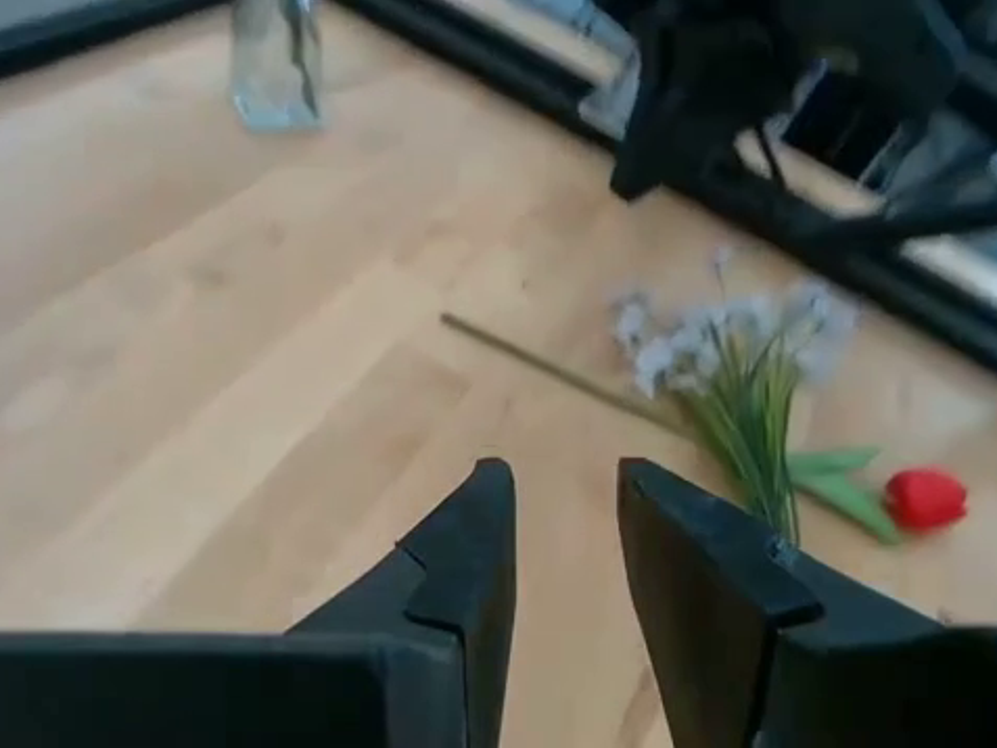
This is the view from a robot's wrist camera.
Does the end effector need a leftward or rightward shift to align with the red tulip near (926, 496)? My answer: right.
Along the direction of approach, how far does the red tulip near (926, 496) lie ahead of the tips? Estimated 24.7 cm.
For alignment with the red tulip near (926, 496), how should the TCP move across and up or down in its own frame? Shift 23.7 cm to the right and 14.1 cm down.
